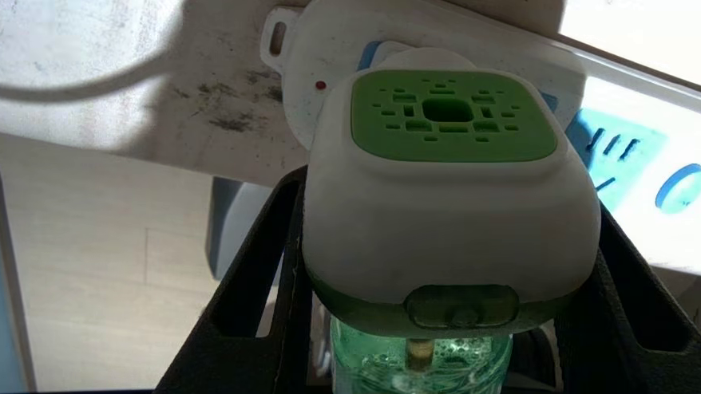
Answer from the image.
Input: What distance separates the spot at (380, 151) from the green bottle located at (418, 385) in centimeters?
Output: 6.2 cm.
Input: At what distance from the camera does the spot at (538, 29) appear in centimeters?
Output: 16.0 cm.
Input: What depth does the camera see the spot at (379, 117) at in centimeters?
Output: 9.7 cm.
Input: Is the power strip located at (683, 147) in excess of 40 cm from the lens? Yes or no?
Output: No.
